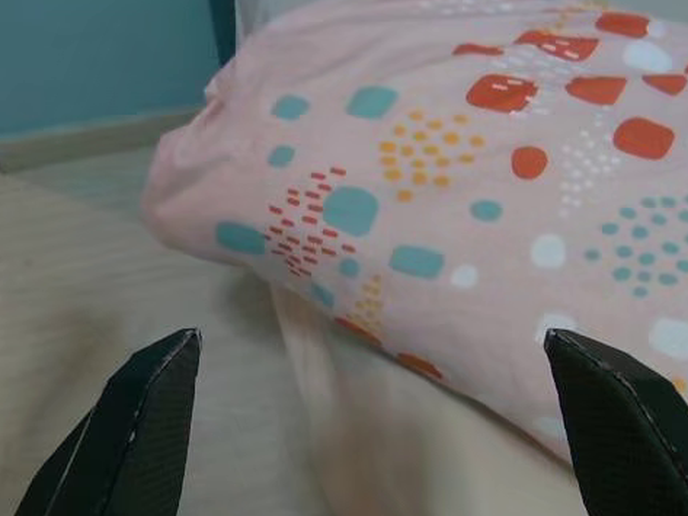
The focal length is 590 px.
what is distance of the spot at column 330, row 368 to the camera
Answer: 0.517 meters
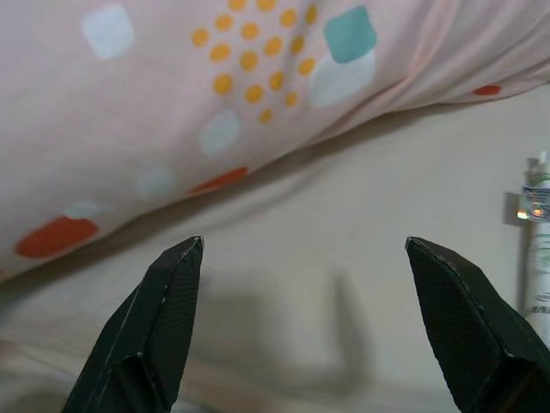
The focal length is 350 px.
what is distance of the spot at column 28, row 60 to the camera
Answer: 0.103 meters
